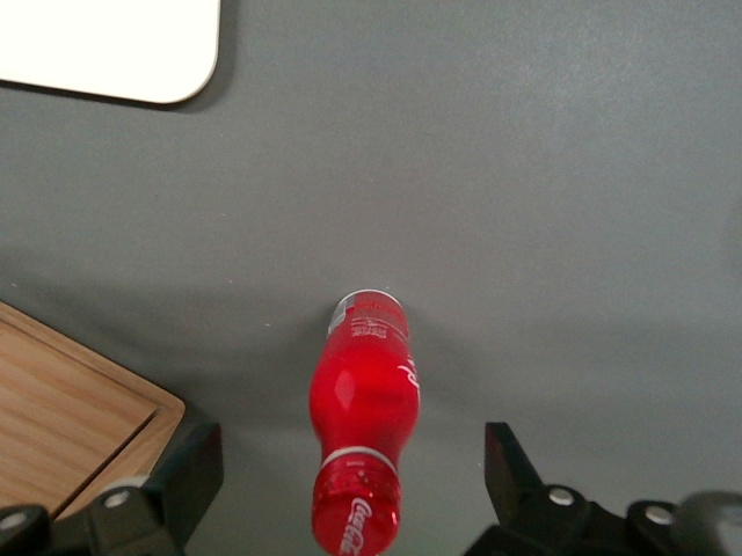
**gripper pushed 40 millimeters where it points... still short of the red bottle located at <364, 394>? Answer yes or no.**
no

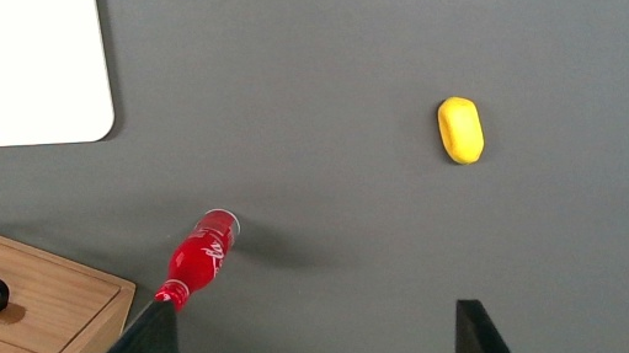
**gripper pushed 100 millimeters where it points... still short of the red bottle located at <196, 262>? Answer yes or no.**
yes

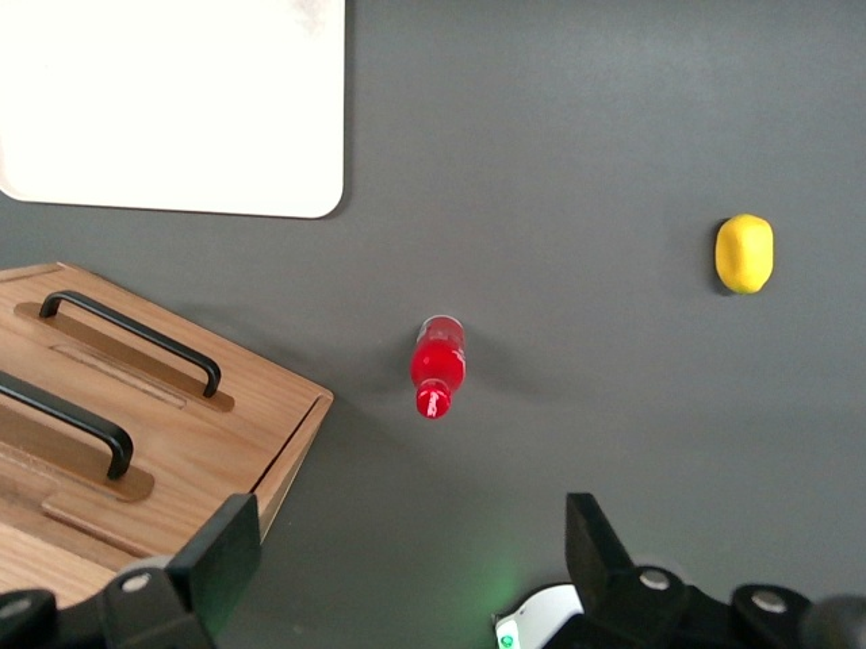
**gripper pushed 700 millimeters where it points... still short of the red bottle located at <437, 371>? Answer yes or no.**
no

